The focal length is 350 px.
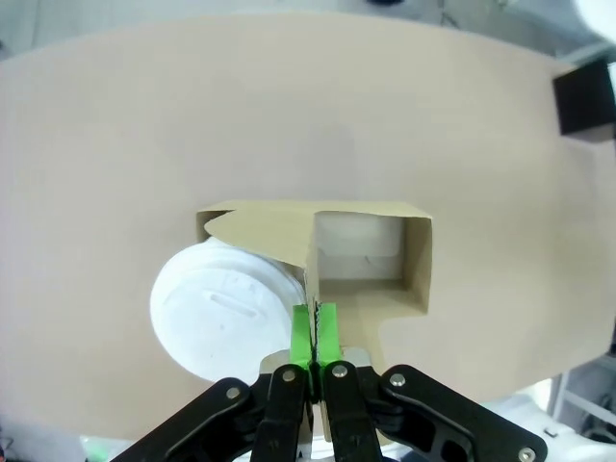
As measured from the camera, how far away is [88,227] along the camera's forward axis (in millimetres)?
394

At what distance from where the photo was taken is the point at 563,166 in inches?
19.81

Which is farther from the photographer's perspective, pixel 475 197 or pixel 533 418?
pixel 533 418

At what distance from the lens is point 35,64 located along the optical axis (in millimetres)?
372

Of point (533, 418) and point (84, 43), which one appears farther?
point (533, 418)

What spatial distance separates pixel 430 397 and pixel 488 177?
46.8cm

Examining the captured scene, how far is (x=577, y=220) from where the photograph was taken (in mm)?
508

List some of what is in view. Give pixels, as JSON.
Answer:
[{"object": "carrier", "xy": [269, 231]}]

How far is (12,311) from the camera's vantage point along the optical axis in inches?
14.64

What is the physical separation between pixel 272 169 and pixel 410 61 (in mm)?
265

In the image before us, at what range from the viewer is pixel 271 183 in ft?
1.408

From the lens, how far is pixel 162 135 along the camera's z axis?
40.8 centimetres

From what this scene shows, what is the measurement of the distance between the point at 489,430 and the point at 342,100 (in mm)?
434

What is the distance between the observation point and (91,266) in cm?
39.5

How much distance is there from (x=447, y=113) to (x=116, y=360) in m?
0.580

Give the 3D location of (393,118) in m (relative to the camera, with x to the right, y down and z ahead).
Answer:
(0.117, -0.161, 0.452)

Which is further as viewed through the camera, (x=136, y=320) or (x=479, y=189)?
(x=479, y=189)

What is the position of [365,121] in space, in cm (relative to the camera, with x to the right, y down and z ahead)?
(7.7, -15.3, 44.6)
